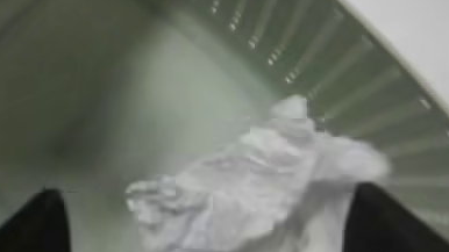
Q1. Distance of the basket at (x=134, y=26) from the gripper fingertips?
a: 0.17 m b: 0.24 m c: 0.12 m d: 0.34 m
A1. a

